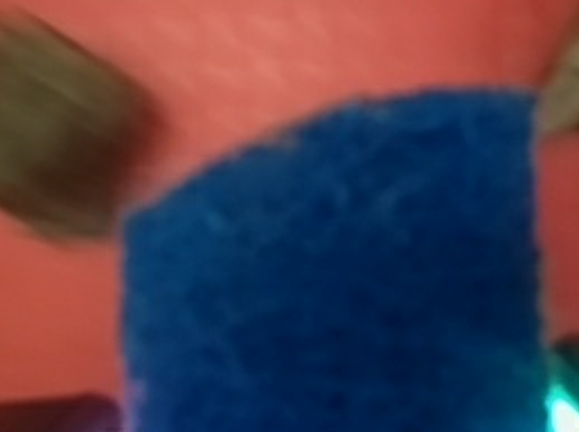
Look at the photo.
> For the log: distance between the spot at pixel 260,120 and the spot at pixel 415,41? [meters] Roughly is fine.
~0.03 m
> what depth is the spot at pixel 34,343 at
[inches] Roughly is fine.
~6 in
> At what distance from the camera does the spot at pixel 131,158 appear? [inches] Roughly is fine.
~5 in
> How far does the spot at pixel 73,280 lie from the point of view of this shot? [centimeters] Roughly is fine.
~14 cm
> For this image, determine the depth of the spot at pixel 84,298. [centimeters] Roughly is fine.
~14 cm
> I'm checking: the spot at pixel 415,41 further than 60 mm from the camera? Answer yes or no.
yes
